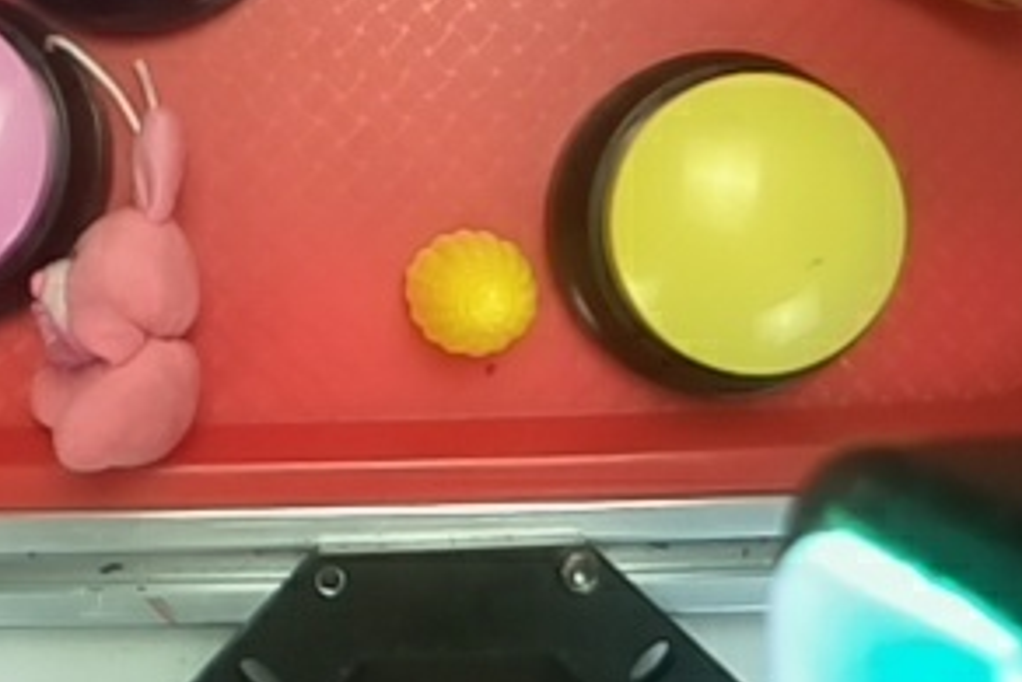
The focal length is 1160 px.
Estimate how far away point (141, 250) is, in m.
0.263
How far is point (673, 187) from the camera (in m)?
0.262
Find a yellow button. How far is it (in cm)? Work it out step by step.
Location: (754, 218)
Edges: (756, 75), (756, 375)
Apparent span = 375 - 75 = 300 px
Real span: about 6.9 cm
Distance from the camera = focal length * real span / apparent span = 1160 * 6.9 / 300 = 26.7 cm
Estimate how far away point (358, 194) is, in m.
0.295
